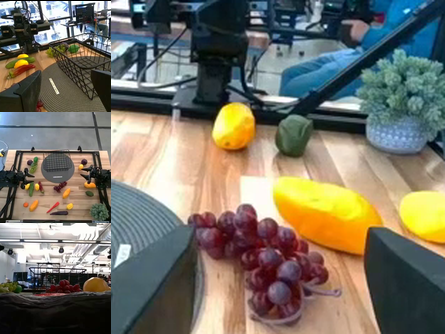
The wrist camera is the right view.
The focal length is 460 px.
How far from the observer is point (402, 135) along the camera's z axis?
68.5 centimetres

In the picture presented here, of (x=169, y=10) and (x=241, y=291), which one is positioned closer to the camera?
(x=241, y=291)

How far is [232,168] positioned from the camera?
58.5 cm

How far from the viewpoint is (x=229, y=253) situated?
394mm

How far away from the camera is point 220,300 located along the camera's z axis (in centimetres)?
35.5

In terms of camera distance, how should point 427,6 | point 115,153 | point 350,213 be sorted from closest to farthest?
point 350,213 → point 115,153 → point 427,6

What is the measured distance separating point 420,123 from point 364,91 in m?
0.093

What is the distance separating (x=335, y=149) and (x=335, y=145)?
2.1 centimetres

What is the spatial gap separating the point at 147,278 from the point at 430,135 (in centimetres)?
66.5

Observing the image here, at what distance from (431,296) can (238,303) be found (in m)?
0.296

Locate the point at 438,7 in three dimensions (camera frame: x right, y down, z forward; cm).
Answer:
(23.9, -23.8, 70.3)

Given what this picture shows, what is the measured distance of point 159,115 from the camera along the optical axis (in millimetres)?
734

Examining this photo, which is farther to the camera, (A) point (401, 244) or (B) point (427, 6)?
(B) point (427, 6)

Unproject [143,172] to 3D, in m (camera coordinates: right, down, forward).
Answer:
(-0.161, 0.007, 0.538)

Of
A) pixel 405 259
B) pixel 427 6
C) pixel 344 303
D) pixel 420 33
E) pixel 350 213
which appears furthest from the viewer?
pixel 420 33

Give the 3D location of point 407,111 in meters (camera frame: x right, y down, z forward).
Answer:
(0.179, -0.077, 0.656)

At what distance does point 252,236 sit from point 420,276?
294 millimetres

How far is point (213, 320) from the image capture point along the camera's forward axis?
13.19 inches

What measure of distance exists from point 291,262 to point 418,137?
1.356ft

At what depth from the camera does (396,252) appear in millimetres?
91

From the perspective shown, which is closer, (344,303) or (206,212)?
(344,303)

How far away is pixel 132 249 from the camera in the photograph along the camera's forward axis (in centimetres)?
39.5

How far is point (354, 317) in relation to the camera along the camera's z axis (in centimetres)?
36.1
